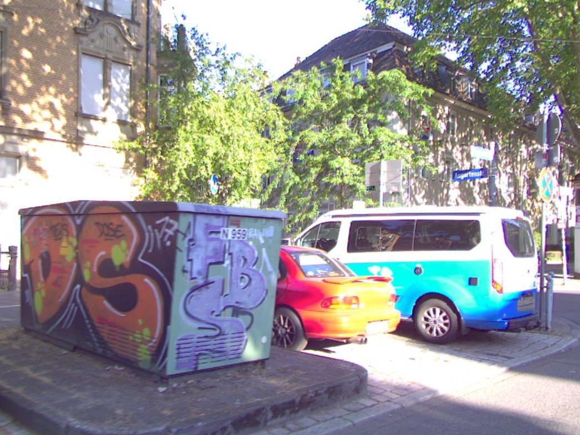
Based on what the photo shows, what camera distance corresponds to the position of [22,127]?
1593cm

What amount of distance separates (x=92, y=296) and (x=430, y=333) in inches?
217

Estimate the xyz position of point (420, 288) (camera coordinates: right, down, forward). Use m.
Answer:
(2.01, 1.08, 9.10)

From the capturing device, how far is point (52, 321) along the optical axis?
6.04 meters

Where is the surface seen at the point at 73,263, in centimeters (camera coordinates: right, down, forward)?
(-236, 48, 574)

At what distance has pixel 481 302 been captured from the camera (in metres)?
8.58

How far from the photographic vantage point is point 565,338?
31.5ft

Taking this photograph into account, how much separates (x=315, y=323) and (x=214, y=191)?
10167mm

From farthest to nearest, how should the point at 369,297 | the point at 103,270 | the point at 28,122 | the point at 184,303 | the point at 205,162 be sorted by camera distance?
the point at 205,162, the point at 28,122, the point at 369,297, the point at 103,270, the point at 184,303

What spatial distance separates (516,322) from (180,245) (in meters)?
5.99

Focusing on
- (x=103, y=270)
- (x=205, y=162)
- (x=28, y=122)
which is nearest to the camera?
(x=103, y=270)

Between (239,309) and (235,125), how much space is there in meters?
12.1

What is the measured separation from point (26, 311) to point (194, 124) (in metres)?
11.3

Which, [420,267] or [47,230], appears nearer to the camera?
[47,230]

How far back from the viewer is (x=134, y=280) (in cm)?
501

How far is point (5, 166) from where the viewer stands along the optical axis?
1598 cm

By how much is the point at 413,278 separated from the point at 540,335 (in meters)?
2.35

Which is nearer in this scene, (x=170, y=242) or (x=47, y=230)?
(x=170, y=242)

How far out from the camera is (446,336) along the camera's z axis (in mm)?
8765

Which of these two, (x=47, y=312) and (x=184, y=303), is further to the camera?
(x=47, y=312)

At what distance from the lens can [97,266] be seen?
5447mm

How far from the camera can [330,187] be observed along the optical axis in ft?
101

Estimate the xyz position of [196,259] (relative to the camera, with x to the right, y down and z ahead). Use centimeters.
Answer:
(-83, 36, 478)
